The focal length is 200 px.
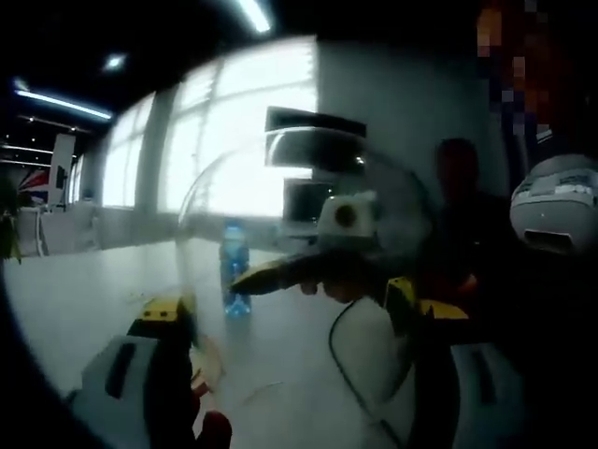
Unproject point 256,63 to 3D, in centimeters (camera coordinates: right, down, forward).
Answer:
(-47.8, -157.5, 153.8)

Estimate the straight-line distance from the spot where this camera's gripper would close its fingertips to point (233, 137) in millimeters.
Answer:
1730

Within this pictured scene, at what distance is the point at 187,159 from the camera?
5.436 feet

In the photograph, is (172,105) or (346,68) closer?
(346,68)

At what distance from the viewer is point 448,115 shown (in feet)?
3.452

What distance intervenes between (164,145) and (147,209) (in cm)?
76.9

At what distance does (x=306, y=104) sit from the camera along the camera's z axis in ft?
4.645

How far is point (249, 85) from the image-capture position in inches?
60.61

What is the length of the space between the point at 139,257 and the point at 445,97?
222.1cm

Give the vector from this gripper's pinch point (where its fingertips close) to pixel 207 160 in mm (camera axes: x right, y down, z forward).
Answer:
(-866, -562, 1482)

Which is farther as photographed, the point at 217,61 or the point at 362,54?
the point at 217,61

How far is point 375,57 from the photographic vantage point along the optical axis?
122.7cm

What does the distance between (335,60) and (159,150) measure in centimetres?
211.7

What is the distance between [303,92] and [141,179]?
2.149 metres

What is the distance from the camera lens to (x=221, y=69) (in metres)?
1.627

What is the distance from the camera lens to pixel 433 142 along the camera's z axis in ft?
3.620

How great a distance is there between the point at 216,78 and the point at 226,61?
0.882ft

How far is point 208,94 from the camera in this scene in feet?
5.382

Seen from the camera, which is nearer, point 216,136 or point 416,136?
point 416,136

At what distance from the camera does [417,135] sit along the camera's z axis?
113.9 cm

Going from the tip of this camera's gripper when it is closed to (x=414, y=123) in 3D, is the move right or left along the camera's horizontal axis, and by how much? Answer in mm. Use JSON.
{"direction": "right", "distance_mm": 806}

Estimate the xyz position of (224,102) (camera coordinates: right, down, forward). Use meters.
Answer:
(-0.766, -1.115, 1.590)

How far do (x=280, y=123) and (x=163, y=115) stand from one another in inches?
77.70

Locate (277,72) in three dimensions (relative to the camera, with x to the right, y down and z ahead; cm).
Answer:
(-24.4, -135.2, 148.7)
